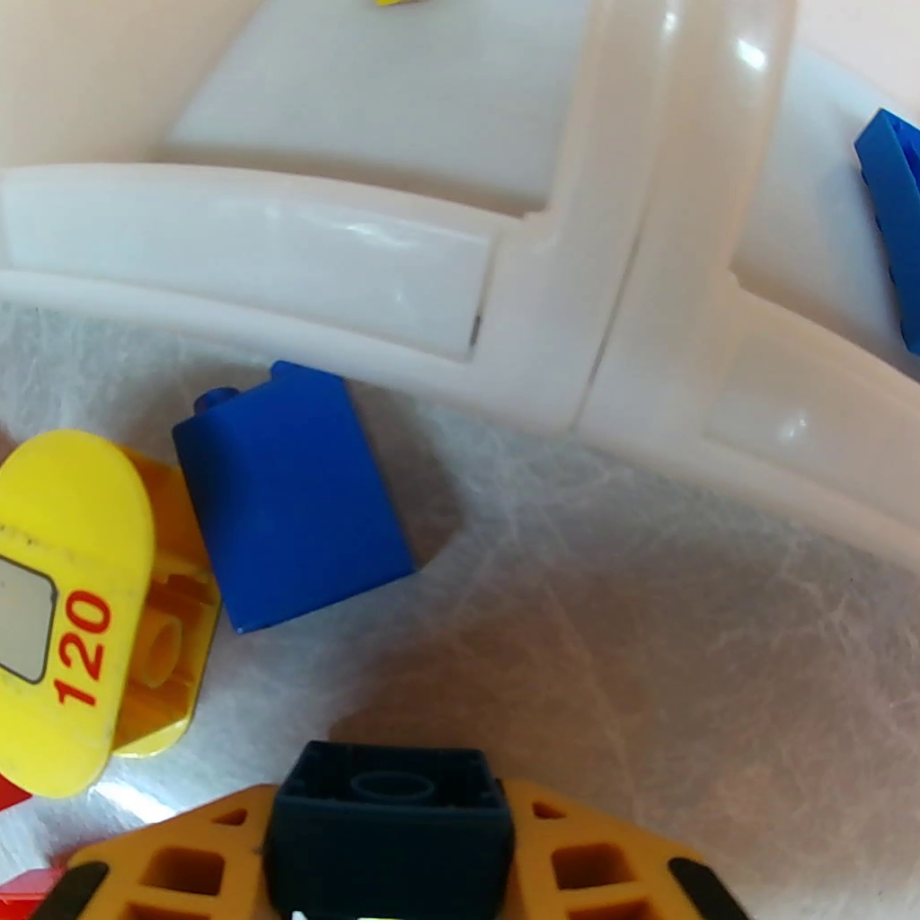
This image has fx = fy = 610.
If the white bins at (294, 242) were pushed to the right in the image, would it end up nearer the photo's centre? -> Yes.
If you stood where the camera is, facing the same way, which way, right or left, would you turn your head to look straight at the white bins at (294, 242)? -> Left.
